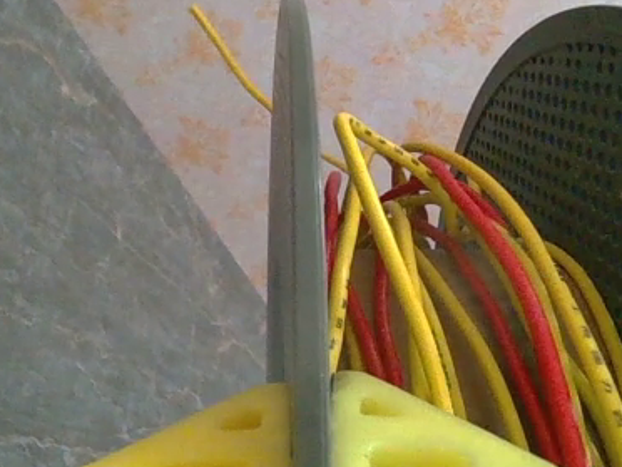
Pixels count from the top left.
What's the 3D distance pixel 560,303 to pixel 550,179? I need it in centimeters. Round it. 4 centimeters.
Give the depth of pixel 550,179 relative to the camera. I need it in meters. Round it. 0.14 meters.
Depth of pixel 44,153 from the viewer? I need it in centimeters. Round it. 46 centimeters.
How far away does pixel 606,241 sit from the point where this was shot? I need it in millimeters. 127 millimeters.
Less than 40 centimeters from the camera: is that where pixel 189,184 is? No.
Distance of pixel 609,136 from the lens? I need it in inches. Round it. 5 inches.
